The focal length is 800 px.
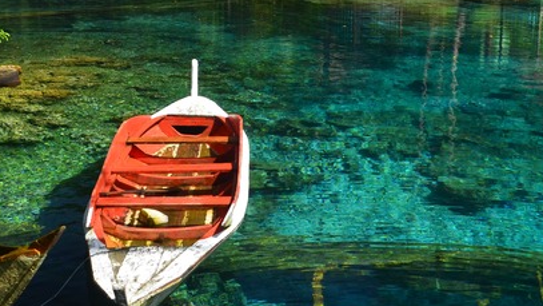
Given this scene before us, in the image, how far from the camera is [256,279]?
7862mm

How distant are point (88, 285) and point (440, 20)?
1990 cm

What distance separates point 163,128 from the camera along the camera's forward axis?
10.6 m

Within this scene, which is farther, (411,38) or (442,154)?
(411,38)

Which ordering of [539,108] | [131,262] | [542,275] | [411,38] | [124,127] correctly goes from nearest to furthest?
1. [131,262]
2. [542,275]
3. [124,127]
4. [539,108]
5. [411,38]

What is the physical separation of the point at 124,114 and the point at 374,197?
5427 millimetres

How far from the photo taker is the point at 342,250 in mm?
8624

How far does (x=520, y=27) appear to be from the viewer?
2375 cm

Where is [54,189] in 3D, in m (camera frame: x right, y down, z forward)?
(-2.82, 0.47, 10.20)

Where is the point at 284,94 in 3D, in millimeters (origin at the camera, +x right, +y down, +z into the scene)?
(255, -1156, 15716)

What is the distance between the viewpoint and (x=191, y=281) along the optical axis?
7.74 m

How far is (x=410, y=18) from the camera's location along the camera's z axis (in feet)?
84.1

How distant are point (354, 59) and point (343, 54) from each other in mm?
705

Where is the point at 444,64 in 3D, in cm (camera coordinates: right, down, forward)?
(398, -204, 1873)

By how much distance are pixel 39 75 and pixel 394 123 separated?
7.92 m

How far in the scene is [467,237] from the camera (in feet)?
29.7

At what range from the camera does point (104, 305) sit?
257 inches

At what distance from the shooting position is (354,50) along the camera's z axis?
802 inches

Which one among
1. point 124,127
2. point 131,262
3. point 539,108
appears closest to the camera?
point 131,262

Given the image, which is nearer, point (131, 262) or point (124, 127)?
point (131, 262)

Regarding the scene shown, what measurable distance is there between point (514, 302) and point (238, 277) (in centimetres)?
255

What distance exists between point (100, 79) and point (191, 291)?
9.98 m

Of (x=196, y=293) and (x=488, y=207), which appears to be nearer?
(x=196, y=293)
